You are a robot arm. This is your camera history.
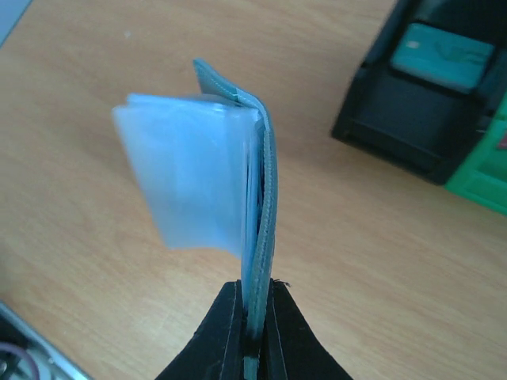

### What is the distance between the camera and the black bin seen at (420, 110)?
Approximately 343 millimeters.

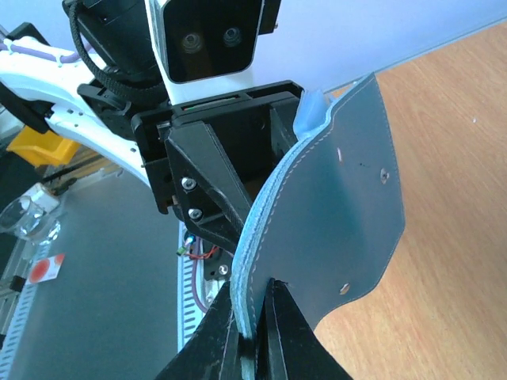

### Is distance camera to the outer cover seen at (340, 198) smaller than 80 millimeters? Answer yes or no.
No.

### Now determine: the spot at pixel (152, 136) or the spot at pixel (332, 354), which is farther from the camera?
The spot at pixel (332, 354).

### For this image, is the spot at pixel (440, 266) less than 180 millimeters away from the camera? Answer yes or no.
No.

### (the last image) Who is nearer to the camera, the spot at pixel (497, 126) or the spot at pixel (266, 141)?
The spot at pixel (266, 141).

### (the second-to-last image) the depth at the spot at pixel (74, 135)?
Approximately 427 millimeters.

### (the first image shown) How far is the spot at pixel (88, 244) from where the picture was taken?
Approximately 387 millimeters.

